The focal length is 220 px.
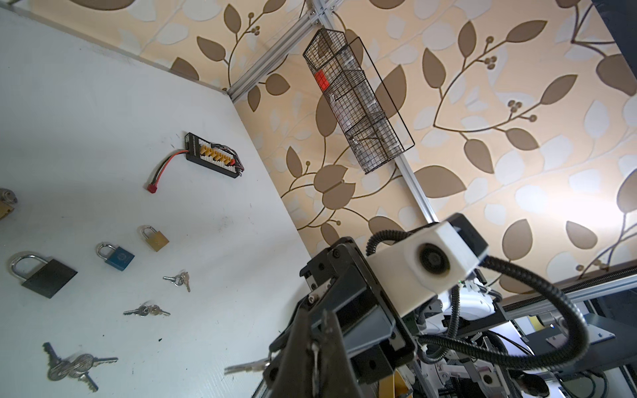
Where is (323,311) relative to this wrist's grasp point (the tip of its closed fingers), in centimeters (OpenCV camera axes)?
(0.3, -0.7, -0.2)

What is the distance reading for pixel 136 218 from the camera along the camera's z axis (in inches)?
14.38

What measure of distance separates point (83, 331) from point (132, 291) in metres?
0.061

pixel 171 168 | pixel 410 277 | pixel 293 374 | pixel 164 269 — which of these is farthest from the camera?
pixel 171 168

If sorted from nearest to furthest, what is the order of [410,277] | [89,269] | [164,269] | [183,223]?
[410,277] < [89,269] < [164,269] < [183,223]

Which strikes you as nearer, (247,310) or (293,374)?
(293,374)

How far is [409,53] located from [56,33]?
79.1 centimetres

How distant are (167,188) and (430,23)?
79.1 cm

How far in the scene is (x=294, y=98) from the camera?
0.795 metres

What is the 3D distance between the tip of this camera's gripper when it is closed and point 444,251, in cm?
9.6

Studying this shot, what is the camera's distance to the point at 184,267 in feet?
1.299

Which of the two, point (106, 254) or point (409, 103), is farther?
point (409, 103)

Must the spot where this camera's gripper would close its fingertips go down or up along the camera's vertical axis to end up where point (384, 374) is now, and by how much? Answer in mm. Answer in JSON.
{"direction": "down", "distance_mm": 79}

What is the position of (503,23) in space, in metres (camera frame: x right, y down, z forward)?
(0.488, -0.431, 0.585)

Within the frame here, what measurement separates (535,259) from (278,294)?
722mm

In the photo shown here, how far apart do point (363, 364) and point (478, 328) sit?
1.229 feet

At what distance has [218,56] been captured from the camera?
0.676 meters

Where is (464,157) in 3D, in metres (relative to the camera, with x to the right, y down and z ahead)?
(0.428, -0.113, 0.649)

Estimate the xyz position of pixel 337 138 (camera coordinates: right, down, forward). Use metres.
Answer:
(0.068, -0.194, 0.765)

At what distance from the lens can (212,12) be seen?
0.551 meters

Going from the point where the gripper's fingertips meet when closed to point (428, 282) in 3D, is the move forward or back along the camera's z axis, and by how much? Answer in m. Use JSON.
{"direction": "forward", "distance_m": 0.058}

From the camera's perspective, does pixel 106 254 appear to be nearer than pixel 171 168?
Yes

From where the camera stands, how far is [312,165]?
0.808 metres

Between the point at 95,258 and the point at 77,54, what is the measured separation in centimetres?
36.3

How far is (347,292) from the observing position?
0.518 feet

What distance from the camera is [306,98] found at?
78.1 centimetres

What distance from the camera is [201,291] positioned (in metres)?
0.402
